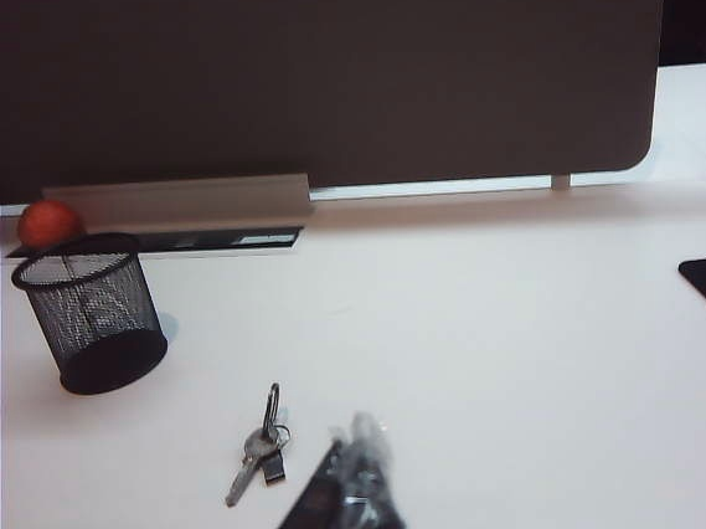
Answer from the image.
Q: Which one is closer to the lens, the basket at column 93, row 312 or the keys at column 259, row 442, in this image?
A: The keys.
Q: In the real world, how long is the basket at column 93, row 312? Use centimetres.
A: 12.9 cm.
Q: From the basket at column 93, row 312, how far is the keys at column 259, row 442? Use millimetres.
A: 169 mm.
